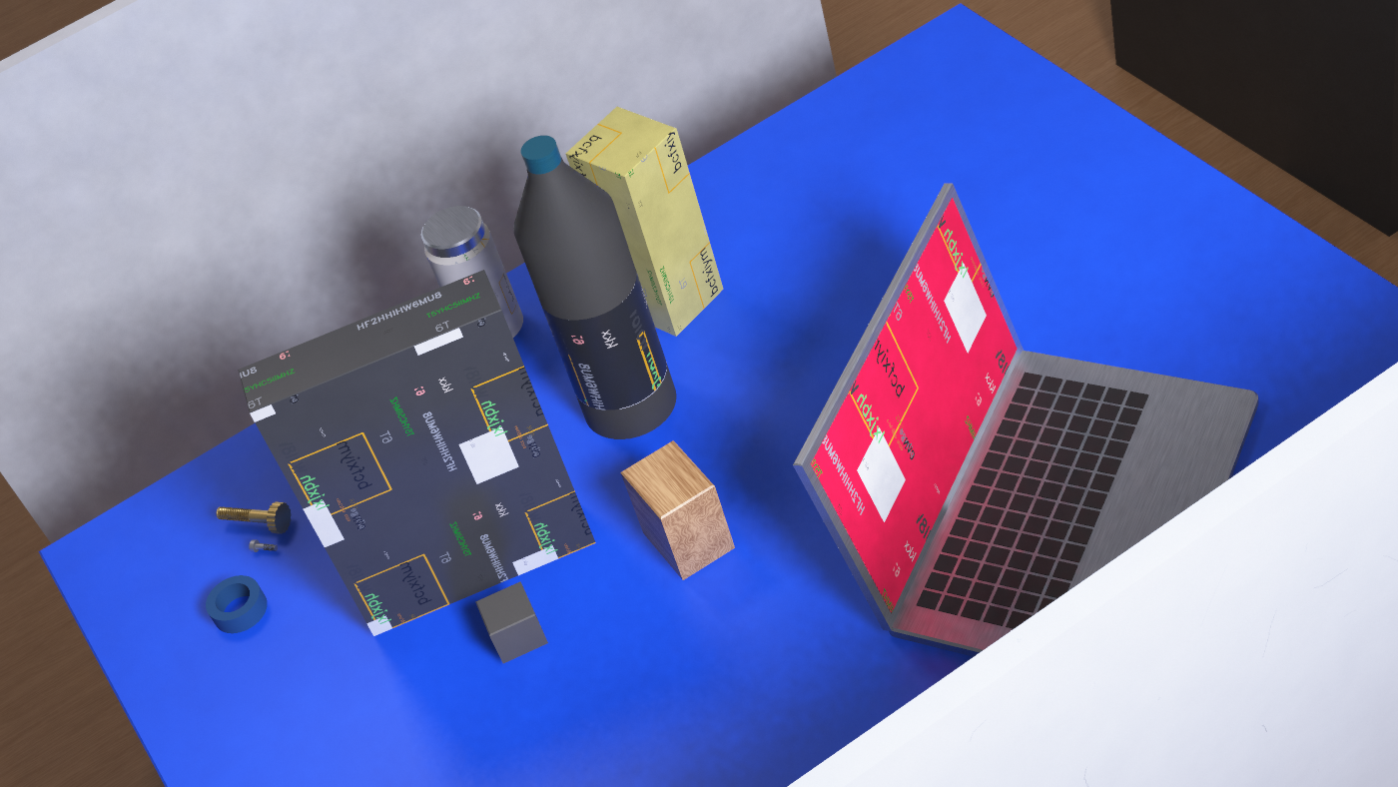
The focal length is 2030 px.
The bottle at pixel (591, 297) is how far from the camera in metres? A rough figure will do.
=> The distance from the camera to the bottle at pixel (591, 297) is 1.7 m.
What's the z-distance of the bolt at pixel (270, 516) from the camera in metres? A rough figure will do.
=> From where the picture was taken, the bolt at pixel (270, 516) is about 1.8 m away.
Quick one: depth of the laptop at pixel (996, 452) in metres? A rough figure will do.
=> The laptop at pixel (996, 452) appears at a camera distance of 1.7 m.
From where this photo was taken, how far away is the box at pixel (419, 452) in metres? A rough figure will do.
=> The depth at the box at pixel (419, 452) is 1.6 m.
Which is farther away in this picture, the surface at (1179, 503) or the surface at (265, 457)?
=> Given the surface at (1179, 503) and the surface at (265, 457), the farther one from the lens is the surface at (265, 457).
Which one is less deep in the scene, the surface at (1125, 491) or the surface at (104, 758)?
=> Comparing the surface at (1125, 491) and the surface at (104, 758), the smaller distance from the camera belongs to the surface at (1125, 491).
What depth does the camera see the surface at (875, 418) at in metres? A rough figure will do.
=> The estimated depth of the surface at (875, 418) from the camera is 1.6 m.
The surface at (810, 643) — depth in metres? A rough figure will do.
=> The surface at (810, 643) lies at roughly 1.6 m from the camera.
